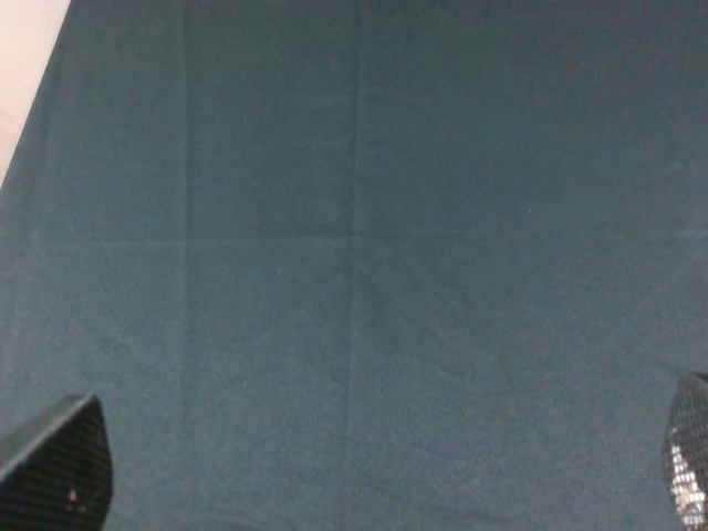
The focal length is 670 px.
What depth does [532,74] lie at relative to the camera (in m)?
0.442

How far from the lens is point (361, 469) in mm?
331

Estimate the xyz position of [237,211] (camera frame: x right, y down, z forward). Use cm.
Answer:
(-7.7, -3.6, 41.8)

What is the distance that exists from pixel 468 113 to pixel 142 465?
28.4cm

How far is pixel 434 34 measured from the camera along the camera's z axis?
1.506 feet

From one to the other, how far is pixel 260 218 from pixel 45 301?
13.2 centimetres

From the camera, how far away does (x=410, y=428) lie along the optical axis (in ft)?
1.122

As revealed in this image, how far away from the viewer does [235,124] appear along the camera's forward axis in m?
0.446

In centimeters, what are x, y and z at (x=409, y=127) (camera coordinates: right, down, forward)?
(3.2, -9.2, 43.3)

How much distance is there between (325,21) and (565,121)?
0.179 meters

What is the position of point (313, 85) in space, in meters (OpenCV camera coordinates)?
(-0.031, -0.124, 0.452)

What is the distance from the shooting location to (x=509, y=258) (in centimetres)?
39.0

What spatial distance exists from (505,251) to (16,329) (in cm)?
28.1

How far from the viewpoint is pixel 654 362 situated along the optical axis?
357 mm

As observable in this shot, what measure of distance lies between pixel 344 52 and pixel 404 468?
279 millimetres

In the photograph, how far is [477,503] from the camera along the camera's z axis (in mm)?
320

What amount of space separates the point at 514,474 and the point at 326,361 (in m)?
0.111

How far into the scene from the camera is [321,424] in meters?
0.344
